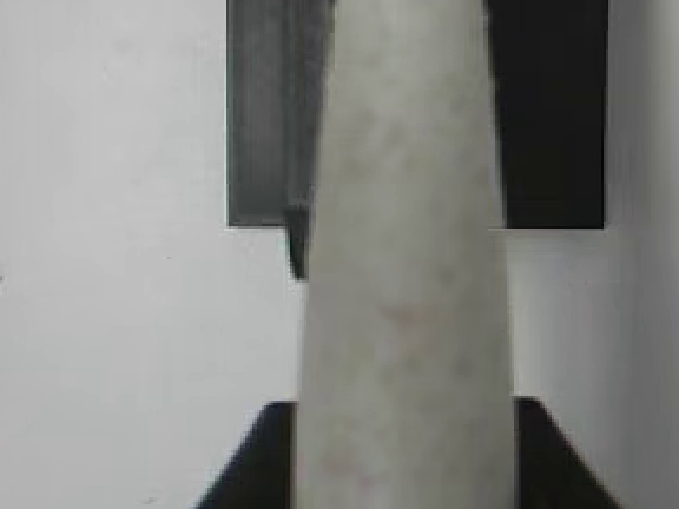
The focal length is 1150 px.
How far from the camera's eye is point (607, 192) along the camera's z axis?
236 millimetres

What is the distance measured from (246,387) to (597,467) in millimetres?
76

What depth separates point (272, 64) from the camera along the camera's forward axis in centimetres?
23.8

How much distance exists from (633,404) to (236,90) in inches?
4.14

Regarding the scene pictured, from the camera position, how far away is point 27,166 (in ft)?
0.812

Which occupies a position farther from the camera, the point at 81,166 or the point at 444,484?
the point at 81,166

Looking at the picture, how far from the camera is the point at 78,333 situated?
0.250 m

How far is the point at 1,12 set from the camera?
0.804ft

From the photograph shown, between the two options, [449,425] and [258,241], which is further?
[258,241]

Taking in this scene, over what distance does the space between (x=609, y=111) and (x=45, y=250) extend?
12.1 cm

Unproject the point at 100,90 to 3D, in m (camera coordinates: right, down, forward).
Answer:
(-0.049, -0.034, 0.245)

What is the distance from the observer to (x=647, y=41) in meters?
0.233

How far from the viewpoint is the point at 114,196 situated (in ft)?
0.808

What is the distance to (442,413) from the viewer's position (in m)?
0.091

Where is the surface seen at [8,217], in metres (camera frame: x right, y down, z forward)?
(-0.069, -0.008, 0.249)

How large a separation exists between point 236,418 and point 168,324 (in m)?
0.025

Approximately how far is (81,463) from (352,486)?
6.82 inches

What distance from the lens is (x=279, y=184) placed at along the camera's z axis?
0.789 ft

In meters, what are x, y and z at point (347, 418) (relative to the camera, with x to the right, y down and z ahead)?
(0.001, 0.013, 0.092)

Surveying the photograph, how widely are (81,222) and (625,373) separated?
119 millimetres
